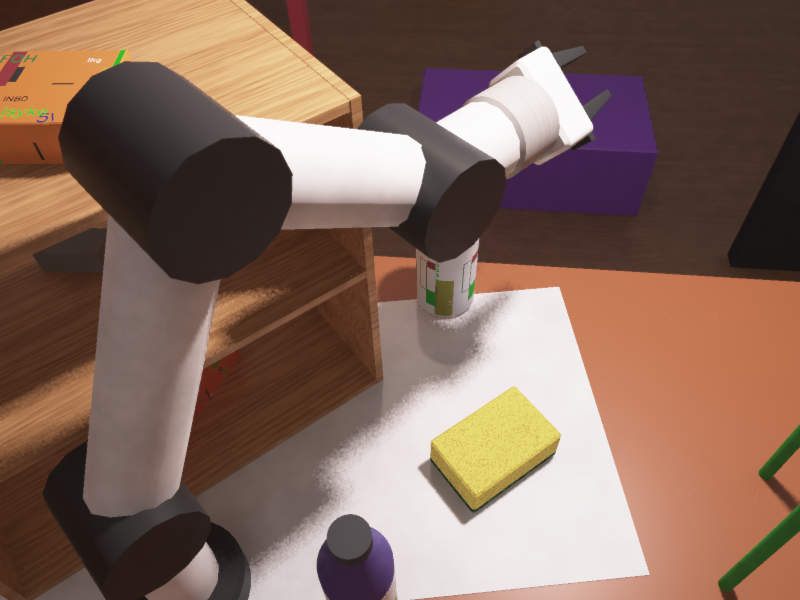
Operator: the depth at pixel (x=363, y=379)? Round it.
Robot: roughly 0.72 meters
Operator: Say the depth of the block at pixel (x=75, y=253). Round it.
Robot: roughly 0.57 meters
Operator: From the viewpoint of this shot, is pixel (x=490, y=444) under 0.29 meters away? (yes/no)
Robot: no
